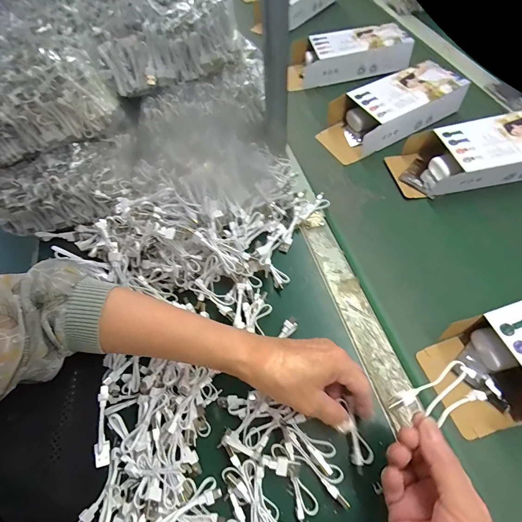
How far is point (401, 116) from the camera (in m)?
0.50
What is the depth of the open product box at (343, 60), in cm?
63.0
